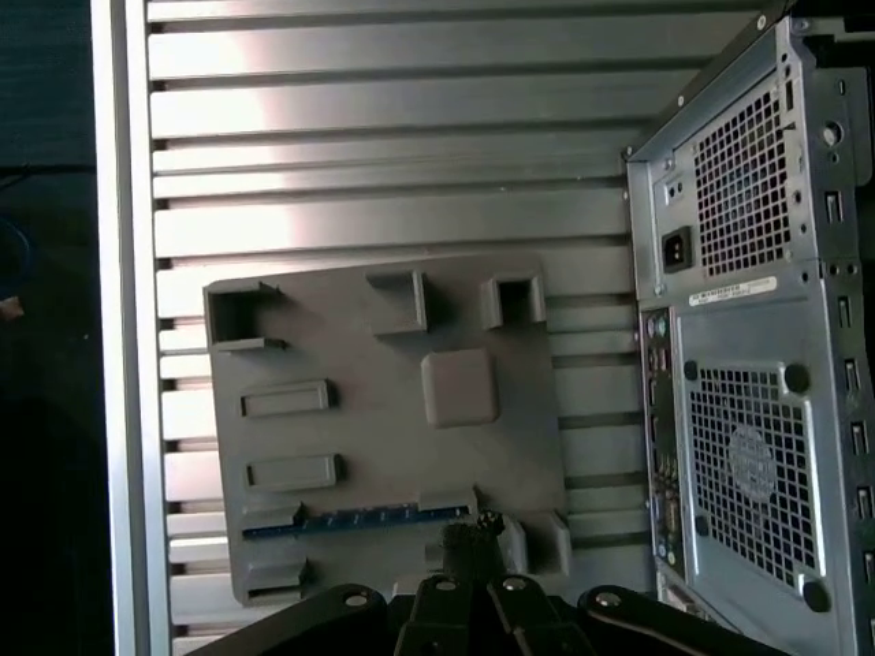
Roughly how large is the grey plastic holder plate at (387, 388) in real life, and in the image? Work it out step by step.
True size ≈ 21.6 cm
Edges: (220, 442), (556, 410)
Apparent size = sqrt((556 - 220)^2 + (442 - 410)^2) = 338 px
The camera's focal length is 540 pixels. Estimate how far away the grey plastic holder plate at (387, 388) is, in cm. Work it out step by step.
Distance = focal length * true size / apparent size = 540 * 21.6 / 338 = 34.5 cm
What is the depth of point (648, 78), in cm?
36.6
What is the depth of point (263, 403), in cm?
33.7
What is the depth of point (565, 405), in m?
0.358
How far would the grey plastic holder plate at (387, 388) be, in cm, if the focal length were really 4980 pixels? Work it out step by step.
Distance = focal length * true size / apparent size = 4980 * 21.6 / 338 = 318.2 cm
